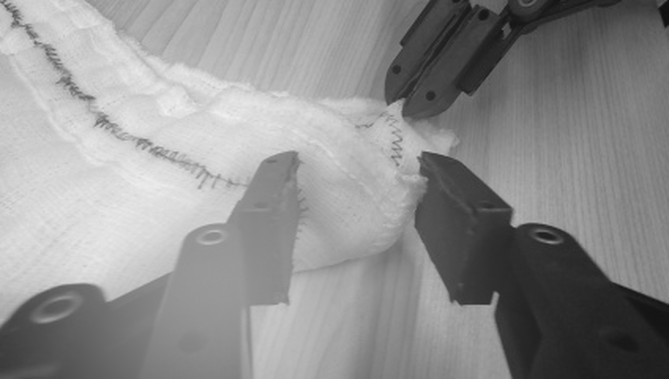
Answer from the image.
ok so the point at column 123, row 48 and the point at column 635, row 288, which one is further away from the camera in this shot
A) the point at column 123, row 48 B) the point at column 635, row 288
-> A
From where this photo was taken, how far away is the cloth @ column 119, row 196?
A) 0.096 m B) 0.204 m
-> A
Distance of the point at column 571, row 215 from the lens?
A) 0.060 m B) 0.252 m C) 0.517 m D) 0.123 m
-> D
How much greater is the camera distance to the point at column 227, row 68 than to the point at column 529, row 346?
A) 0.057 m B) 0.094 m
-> B
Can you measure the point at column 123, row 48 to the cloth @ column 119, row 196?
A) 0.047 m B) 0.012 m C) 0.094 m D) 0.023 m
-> C
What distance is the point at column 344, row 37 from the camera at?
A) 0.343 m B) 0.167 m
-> B
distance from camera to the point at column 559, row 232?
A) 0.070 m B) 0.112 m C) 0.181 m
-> A
